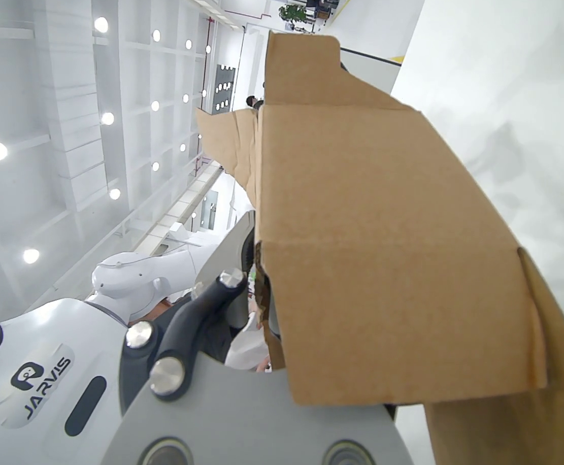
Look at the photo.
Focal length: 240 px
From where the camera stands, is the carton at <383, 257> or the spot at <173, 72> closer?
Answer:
the carton at <383, 257>
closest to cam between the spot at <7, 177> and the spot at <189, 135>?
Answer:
the spot at <7, 177>
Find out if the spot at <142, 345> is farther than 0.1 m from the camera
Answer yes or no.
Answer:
no
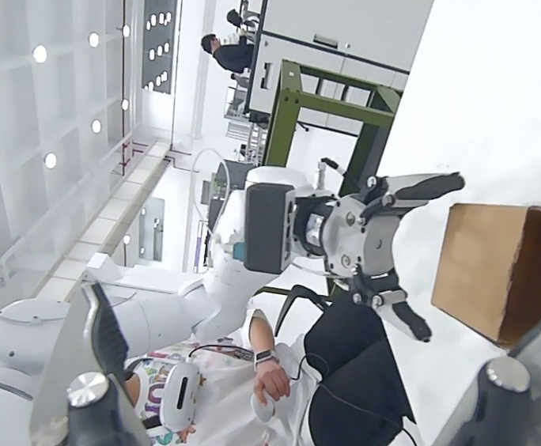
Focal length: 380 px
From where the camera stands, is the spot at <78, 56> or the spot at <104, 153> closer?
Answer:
the spot at <78, 56>
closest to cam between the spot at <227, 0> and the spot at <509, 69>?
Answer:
the spot at <509, 69>
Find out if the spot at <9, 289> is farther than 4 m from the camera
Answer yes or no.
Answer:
yes
